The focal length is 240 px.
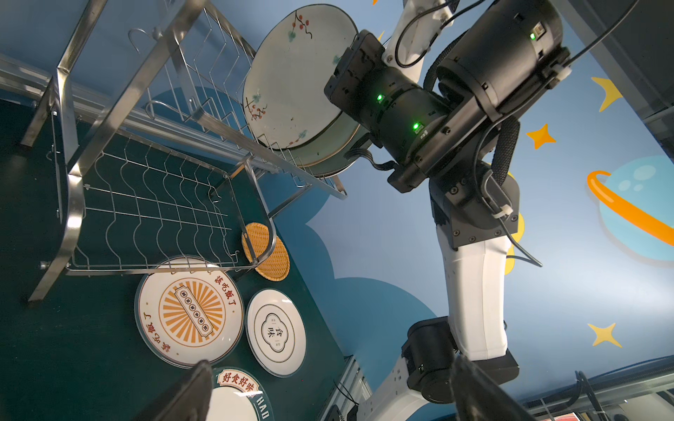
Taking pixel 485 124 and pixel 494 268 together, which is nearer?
pixel 485 124

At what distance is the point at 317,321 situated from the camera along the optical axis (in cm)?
74.3

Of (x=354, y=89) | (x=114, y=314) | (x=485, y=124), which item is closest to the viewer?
(x=485, y=124)

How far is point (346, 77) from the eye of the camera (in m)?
0.226

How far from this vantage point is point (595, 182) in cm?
58.0

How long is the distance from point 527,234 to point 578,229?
10.7 cm

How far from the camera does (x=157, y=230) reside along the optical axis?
1.486 feet

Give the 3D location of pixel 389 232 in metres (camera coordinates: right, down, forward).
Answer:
(0.184, 0.002, 0.755)

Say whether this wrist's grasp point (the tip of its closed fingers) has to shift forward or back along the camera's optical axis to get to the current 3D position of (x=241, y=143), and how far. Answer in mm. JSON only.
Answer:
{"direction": "forward", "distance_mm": 125}

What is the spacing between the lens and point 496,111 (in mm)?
169

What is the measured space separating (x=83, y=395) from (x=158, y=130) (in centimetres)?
43.1

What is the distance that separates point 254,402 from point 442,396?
327 millimetres

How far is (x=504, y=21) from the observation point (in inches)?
6.31

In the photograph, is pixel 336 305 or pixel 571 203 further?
pixel 336 305

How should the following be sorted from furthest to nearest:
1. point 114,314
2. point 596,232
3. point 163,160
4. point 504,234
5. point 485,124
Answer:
point 596,232
point 163,160
point 114,314
point 504,234
point 485,124

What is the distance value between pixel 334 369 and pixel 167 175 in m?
0.645

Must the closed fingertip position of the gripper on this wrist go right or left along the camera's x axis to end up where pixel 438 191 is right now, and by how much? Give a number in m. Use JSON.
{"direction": "right", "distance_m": 0.097}

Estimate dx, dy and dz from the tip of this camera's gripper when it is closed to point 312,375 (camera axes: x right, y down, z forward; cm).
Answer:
(-4.9, 29.5, 52.1)

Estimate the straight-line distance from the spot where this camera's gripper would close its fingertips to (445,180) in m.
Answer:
0.171

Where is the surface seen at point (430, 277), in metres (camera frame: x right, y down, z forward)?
(0.303, 0.130, 0.724)

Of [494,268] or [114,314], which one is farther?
[114,314]

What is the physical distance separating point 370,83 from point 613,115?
727mm

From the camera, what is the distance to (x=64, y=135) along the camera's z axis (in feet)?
0.845

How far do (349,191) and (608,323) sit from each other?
744 mm

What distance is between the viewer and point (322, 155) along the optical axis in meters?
0.341

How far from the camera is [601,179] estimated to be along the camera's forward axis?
1.890ft

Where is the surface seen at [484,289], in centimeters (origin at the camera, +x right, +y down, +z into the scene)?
(16.9, 5.9, 26.2)
